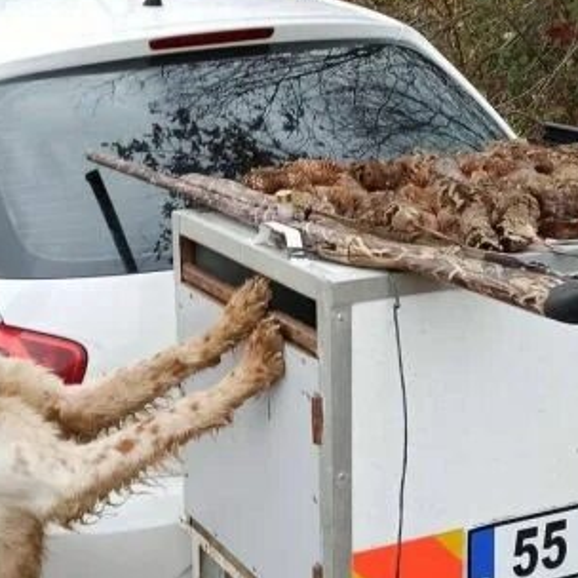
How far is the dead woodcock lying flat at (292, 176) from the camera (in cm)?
274.8
